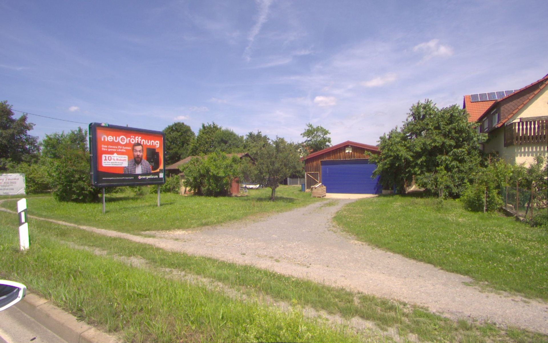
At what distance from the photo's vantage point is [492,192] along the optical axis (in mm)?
12152

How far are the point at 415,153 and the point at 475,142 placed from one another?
11.7 feet

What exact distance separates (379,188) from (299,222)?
55.5 ft

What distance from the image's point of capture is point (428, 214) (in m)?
12.0

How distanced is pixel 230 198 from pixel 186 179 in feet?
25.5

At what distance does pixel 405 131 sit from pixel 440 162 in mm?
3448

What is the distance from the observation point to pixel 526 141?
1483 centimetres

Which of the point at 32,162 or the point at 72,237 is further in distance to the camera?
the point at 32,162

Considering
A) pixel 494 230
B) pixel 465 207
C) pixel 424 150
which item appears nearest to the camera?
pixel 494 230

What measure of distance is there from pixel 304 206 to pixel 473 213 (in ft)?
28.9

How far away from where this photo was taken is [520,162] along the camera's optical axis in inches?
592

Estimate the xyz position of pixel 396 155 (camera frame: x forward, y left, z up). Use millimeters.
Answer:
(19910, -8700, 1442)

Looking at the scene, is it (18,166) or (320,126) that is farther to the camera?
(320,126)

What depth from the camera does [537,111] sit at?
16.2 m

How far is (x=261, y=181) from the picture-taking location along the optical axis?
18.9 m

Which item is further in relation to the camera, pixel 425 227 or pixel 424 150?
pixel 424 150

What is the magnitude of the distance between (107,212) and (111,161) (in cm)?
232

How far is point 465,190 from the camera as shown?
17431mm

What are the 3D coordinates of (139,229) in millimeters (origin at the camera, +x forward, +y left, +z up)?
(9859, 4752, -1790)

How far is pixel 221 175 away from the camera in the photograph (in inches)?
793

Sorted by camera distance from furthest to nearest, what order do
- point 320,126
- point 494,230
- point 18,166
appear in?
point 320,126 > point 18,166 > point 494,230

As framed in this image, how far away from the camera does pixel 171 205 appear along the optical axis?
52.1 feet

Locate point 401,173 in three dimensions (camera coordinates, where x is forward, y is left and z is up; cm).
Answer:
(2121, -962, 24)
